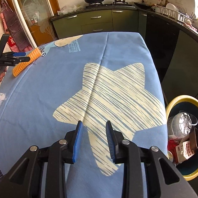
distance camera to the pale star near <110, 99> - 16.9 centimetres
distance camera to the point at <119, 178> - 9.8 centimetres
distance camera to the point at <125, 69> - 20.6 centimetres
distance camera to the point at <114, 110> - 15.6 centimetres
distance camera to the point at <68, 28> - 113.3 centimetres
